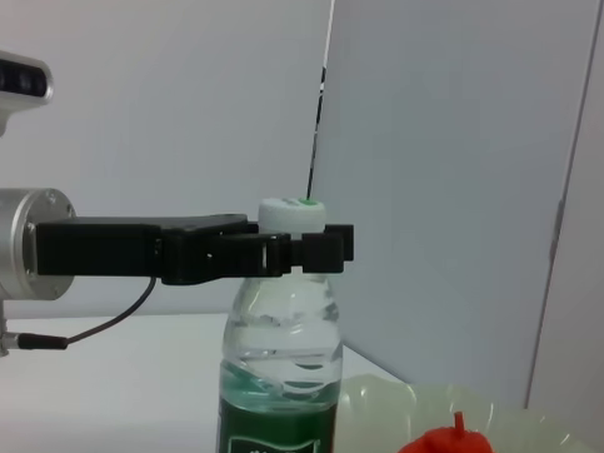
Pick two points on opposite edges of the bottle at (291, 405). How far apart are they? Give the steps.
Actual span ≈ 6.1 cm
Opposite edges: (220, 401), (336, 408)
Apparent span = √((336 − 220)² + (408 − 401)²) = 116 px
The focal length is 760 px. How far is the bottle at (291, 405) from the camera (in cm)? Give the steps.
Depth = focal length × actual span / apparent span = 760 × 6.1 / 116 = 40.0 cm
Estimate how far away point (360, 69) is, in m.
0.84
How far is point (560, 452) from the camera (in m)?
0.53
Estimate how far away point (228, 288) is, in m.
0.91
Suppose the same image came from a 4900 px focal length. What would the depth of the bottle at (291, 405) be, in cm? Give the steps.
Depth = focal length × actual span / apparent span = 4900 × 6.1 / 116 = 257.7 cm
